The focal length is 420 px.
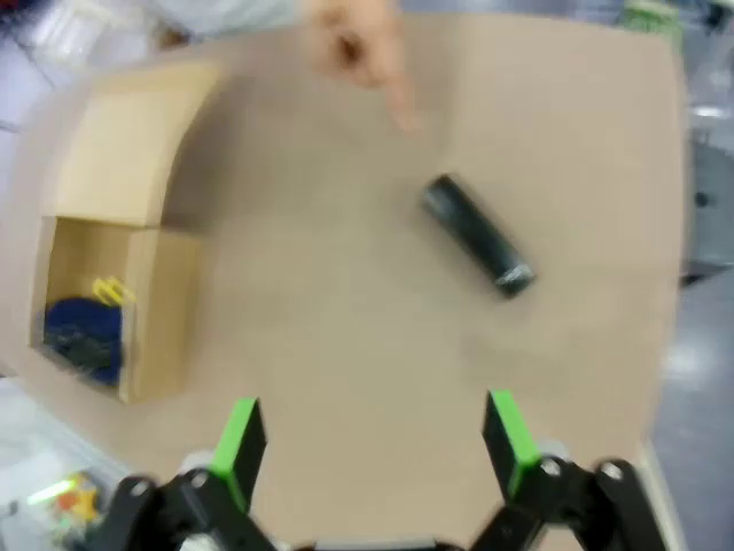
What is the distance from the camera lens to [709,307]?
0.967 metres

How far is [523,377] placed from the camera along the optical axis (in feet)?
1.111

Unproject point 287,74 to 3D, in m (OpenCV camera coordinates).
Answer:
(-0.092, -0.242, 0.431)

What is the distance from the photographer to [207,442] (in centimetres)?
43.2

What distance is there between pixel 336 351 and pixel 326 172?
0.176m

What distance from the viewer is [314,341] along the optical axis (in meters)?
0.399

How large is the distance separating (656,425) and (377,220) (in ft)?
3.832

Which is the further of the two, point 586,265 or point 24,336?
point 24,336

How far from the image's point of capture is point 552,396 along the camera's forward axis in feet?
1.082

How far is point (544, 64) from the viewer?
0.339m

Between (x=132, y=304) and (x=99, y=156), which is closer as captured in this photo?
(x=132, y=304)

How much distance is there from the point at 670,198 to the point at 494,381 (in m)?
0.234

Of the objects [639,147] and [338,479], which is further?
[338,479]

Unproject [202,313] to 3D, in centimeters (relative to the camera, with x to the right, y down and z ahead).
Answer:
(-18.5, 3.2, 44.2)

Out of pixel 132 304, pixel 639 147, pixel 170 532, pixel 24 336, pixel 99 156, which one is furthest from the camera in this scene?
pixel 24 336

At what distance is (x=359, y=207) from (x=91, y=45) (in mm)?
2717

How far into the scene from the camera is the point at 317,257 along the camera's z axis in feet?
1.324

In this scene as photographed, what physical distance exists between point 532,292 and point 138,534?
1.095ft

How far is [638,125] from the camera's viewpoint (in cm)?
31.0

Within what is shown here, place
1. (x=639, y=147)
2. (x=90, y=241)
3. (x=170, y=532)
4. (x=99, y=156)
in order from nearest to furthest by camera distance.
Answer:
1. (x=170, y=532)
2. (x=639, y=147)
3. (x=99, y=156)
4. (x=90, y=241)

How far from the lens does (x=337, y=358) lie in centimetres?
39.1

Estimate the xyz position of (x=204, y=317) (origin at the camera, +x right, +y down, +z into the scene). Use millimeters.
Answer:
(-181, 36, 441)

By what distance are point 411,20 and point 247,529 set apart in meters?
0.464
